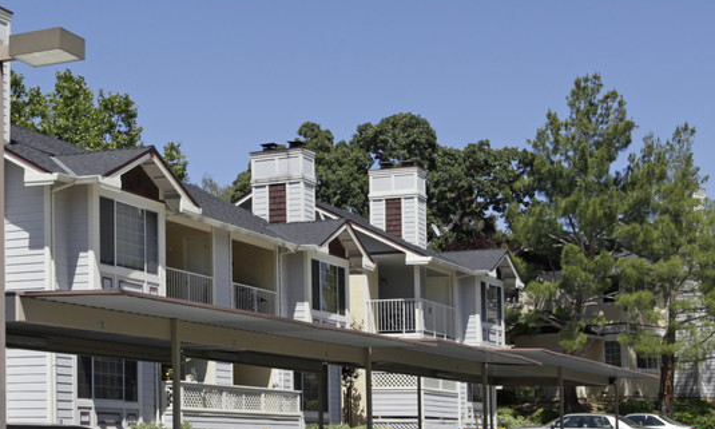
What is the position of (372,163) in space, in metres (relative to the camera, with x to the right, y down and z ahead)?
(0.79, -2.88, 75.04)

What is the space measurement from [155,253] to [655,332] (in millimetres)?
27946

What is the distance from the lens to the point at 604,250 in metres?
54.2

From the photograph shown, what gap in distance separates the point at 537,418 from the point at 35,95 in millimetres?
23741

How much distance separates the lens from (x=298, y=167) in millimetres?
46073

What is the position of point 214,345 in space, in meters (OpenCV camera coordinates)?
(-2.31, 2.12, 21.08)

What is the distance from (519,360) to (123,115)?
26.9 meters

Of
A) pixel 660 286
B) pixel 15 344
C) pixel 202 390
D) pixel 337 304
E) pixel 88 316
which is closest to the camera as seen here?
pixel 88 316

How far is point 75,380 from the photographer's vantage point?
30.1m

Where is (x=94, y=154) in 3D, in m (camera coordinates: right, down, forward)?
(-6.37, -1.46, 31.33)

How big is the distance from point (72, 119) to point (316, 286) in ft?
40.4

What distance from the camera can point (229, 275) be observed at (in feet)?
122

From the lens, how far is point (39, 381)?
2933 cm

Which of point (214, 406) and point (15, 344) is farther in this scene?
point (214, 406)

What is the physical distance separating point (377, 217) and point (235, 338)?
30050 mm

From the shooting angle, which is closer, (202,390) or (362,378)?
(202,390)

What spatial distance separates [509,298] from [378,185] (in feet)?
37.6

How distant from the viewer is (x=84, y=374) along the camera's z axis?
3092cm

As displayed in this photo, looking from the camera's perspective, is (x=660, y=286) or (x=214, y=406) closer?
(x=214, y=406)

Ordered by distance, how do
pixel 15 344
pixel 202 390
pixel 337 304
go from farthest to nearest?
pixel 337 304, pixel 202 390, pixel 15 344

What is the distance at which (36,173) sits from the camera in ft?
92.3

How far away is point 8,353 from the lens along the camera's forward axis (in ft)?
99.8

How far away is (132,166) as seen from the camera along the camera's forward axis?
3019 centimetres
